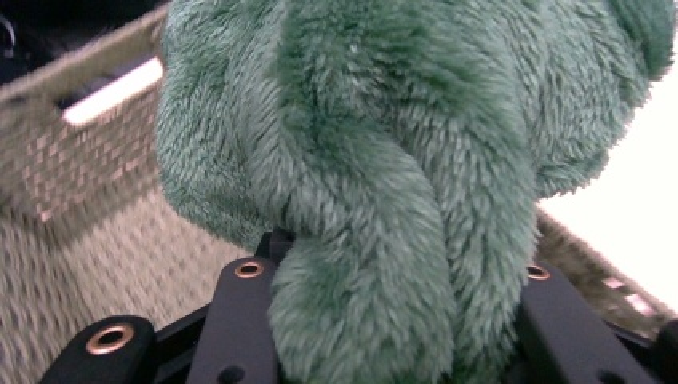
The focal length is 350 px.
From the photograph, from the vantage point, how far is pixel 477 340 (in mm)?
66

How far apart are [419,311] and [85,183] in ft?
1.153

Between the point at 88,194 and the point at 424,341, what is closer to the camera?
the point at 424,341

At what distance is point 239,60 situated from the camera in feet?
0.270

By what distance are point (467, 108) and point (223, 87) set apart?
0.058 meters

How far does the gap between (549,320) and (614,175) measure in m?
0.307

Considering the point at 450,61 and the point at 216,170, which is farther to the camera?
the point at 216,170

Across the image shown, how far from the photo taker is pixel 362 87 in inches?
2.78

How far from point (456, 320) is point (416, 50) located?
5.3 centimetres

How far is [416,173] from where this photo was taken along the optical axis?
69 mm

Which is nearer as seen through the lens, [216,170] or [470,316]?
[470,316]

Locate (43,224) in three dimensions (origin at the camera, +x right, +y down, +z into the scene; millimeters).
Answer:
(-260, 29, 303)

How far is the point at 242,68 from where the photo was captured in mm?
81

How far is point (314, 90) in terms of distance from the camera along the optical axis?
72mm

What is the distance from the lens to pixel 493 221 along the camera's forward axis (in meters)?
0.067

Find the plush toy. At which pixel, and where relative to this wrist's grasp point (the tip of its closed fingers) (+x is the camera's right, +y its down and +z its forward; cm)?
(384, 160), offset (-0.1, -1.4, -4.5)

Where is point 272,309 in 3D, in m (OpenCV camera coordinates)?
(-0.012, 0.022, 0.065)

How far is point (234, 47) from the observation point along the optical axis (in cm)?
8.4
